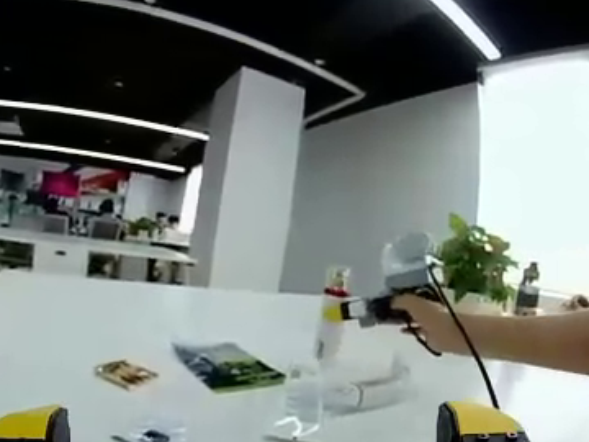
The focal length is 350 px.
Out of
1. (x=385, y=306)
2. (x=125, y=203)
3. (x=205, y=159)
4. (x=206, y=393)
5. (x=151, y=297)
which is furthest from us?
(x=125, y=203)

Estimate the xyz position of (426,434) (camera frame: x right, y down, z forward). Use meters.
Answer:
(0.162, 0.239, 0.326)

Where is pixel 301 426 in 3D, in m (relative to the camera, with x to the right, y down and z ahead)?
(0.014, 0.215, 0.322)

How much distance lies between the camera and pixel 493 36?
1994mm

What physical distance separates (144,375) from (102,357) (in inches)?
2.92

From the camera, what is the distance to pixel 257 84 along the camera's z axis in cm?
315.6

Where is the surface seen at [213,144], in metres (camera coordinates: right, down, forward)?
(-0.783, -0.761, 3.313)

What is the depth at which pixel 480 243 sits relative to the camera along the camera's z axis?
40.29 inches

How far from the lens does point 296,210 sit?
4.338 metres

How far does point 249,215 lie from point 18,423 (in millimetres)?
3002

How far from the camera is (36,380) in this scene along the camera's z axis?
26.4cm

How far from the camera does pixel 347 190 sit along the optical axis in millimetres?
3675

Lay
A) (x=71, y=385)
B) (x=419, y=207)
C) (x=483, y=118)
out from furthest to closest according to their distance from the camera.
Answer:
(x=419, y=207) > (x=483, y=118) > (x=71, y=385)

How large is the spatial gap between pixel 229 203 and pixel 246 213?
173 mm

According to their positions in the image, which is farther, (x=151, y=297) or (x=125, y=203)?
(x=125, y=203)

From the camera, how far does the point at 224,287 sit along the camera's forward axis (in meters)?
2.886

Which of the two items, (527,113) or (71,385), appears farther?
(527,113)

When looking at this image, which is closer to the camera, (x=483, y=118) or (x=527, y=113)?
(x=527, y=113)

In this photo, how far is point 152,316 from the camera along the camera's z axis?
2.112 feet

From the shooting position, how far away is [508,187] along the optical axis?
88.29 inches

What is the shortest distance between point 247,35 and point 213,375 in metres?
2.836

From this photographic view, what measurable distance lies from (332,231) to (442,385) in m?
3.255

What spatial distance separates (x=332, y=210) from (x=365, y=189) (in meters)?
0.493
